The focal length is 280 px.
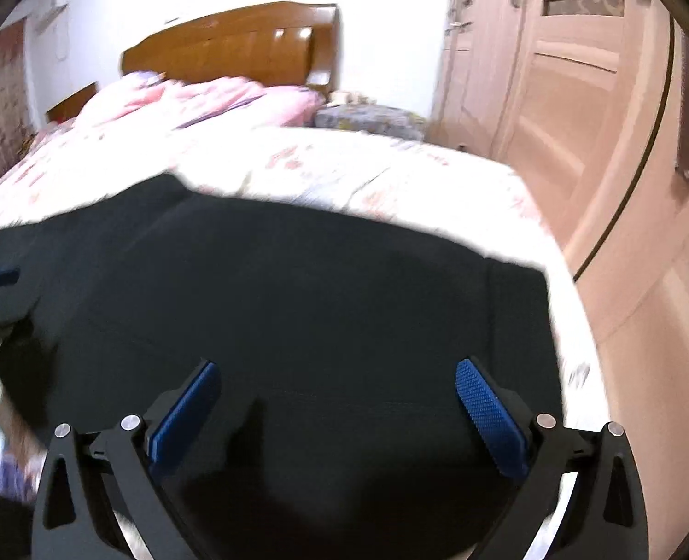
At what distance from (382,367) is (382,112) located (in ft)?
4.998

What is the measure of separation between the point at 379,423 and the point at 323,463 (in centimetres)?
3.3

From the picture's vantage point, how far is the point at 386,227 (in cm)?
21.8

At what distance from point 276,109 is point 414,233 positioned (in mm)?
1086

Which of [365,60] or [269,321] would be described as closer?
[269,321]

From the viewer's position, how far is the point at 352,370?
142 millimetres

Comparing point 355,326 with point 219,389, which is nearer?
point 219,389

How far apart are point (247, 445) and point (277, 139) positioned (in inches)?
16.89

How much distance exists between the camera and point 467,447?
0.107 meters

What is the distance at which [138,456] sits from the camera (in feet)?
0.151

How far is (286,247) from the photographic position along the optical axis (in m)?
0.201

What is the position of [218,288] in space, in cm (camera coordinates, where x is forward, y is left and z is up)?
(17.6, 8.3, -0.5)

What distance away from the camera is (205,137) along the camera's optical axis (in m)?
0.437

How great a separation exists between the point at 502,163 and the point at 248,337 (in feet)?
1.768

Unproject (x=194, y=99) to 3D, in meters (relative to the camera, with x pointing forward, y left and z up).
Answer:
(0.971, 0.683, 0.831)

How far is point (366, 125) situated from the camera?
4.089 ft

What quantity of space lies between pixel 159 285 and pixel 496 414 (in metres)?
0.212

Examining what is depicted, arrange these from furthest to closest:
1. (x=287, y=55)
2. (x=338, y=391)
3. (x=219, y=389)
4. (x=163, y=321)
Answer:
(x=287, y=55) > (x=163, y=321) > (x=338, y=391) > (x=219, y=389)

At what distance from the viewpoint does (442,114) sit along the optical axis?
108.5 centimetres

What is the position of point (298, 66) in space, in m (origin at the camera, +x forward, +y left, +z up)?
(1.232, 0.251, 1.187)

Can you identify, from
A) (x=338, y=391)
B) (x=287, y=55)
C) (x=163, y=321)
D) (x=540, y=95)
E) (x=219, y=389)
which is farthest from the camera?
(x=287, y=55)

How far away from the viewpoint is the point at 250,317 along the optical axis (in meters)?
0.162
